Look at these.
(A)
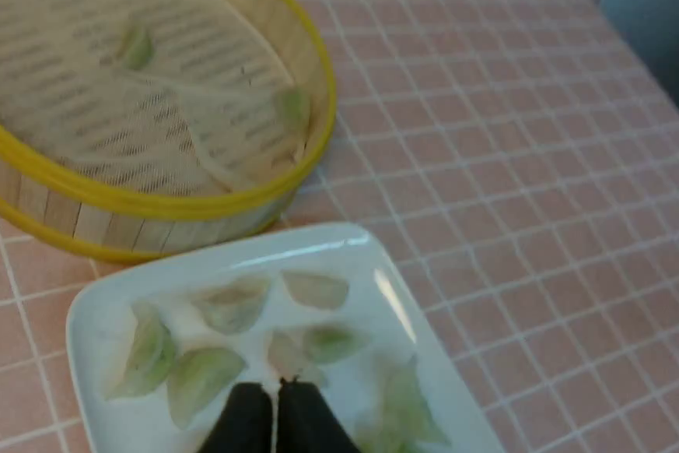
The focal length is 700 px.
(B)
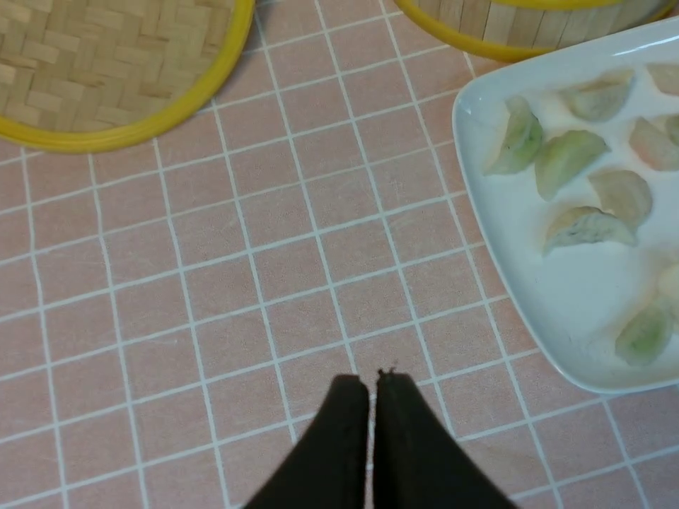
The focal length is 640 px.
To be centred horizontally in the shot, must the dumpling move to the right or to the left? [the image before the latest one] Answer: right
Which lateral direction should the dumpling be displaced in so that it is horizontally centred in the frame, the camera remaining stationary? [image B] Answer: left
